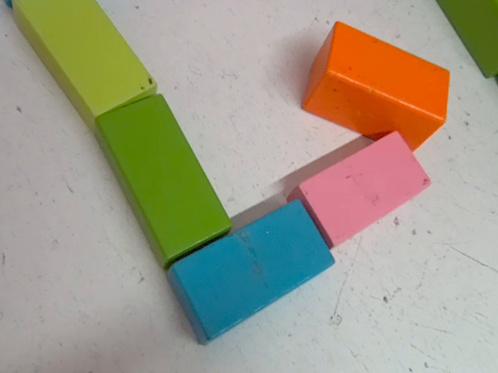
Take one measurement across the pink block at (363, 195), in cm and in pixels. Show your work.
Physical span ≈ 2.8 cm
Edge pixels: (342, 160), (378, 220)
Apparent span = √((378 − 342)² + (220 − 160)²) = 70 px
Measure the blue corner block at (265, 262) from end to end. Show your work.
Physical span ≈ 6.0 cm
Edge pixels: (183, 306), (320, 234)
Apparent span = √((320 − 183)² + (306 − 234)²) = 155 px
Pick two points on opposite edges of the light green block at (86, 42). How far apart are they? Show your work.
Physical span ≈ 3.1 cm
Edge pixels: (49, 69), (113, 24)
Apparent span = √((113 − 49)² + (69 − 24)²) = 78 px
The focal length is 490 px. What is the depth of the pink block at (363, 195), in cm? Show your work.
Depth = focal length × physical span ÷ apparent span = 490 × 2.8 ÷ 70 = 19.6 cm
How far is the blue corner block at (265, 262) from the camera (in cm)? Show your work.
Depth = focal length × physical span ÷ apparent span = 490 × 6.0 ÷ 155 = 19.0 cm
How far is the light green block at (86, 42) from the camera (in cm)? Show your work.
Depth = focal length × physical span ÷ apparent span = 490 × 3.1 ÷ 78 = 19.5 cm
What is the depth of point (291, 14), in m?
0.256
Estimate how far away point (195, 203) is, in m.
0.188
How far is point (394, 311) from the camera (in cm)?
21.1
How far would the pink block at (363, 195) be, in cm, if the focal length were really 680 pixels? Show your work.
Depth = focal length × physical span ÷ apparent span = 680 × 2.8 ÷ 70 = 27.2 cm
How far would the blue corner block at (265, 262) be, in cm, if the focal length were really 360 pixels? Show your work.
Depth = focal length × physical span ÷ apparent span = 360 × 6.0 ÷ 155 = 13.9 cm
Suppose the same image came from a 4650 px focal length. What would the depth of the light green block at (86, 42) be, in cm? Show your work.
Depth = focal length × physical span ÷ apparent span = 4650 × 3.1 ÷ 78 = 184.8 cm
